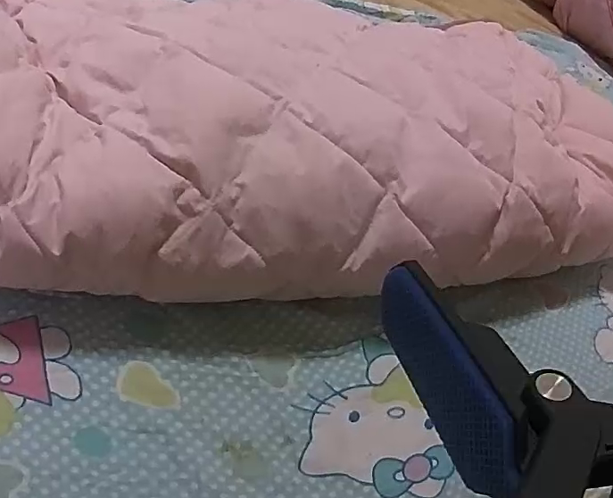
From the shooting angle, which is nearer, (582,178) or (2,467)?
(2,467)

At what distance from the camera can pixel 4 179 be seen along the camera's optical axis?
0.210 metres

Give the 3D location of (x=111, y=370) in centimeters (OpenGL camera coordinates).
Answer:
(-9.3, -6.4, -25.9)

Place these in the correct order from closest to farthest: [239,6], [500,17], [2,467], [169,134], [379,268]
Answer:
[2,467] → [169,134] → [379,268] → [239,6] → [500,17]

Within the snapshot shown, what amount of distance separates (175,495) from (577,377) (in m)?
0.274

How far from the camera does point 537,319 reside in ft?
1.239

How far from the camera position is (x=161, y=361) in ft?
0.897

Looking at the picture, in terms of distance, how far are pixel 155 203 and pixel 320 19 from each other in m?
0.230

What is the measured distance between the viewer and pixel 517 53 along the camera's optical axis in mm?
466

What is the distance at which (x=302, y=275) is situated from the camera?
0.911 ft

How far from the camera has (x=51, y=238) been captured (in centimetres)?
21.8

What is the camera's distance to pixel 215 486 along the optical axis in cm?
23.9

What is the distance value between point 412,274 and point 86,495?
184 mm

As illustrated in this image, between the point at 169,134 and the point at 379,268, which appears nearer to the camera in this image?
the point at 169,134

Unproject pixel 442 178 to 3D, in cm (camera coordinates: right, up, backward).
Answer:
(7.9, 3.6, -30.9)

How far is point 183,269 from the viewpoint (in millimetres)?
249

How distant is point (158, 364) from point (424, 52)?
287mm

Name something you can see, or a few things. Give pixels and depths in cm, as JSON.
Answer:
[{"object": "pink quilted padded garment", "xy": [262, 138], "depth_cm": 27.1}, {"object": "blue Hello Kitty sheet", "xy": [137, 487], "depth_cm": 22.6}]
